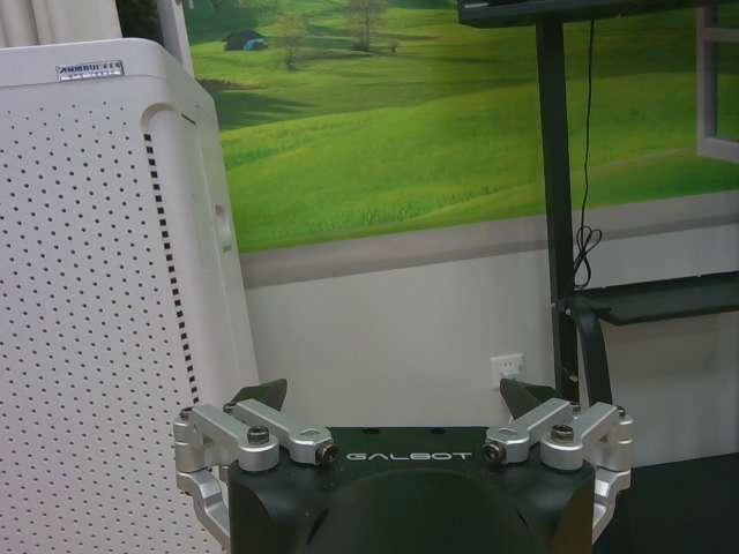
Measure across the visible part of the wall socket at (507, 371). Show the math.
Physical span ≈ 8.0 cm
Edge pixels: (492, 373), (523, 369)
Span in pixels = sqrt((523 - 492)^2 + (373 - 369)^2) = 31 px
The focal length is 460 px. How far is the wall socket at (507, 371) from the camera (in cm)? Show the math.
Distance = focal length * physical span / span in pixels = 460 * 8.0 / 31 = 118.7 cm
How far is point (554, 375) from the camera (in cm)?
117.5
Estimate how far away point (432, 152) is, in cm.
106.2
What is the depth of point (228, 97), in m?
1.008
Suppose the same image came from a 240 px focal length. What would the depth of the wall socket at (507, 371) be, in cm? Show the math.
Distance = focal length * physical span / span in pixels = 240 * 8.0 / 31 = 61.9 cm
